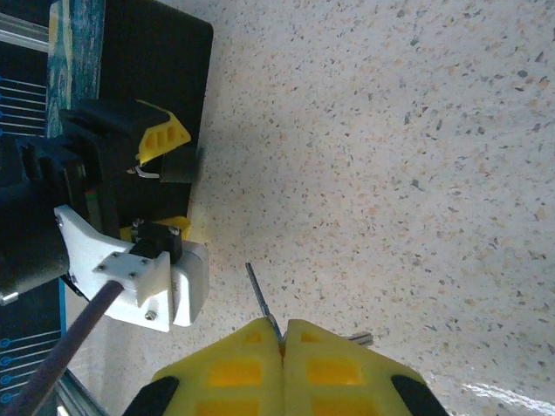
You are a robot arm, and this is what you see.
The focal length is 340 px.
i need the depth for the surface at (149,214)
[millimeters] I'd say 283 millimeters.
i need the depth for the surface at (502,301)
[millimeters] I'd say 137 millimeters.
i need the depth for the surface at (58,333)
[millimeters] I'd say 748 millimeters.
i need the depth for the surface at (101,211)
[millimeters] I'd say 188 millimeters.
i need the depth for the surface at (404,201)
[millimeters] I'd say 167 millimeters.
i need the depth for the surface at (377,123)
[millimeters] I'd say 177 millimeters.
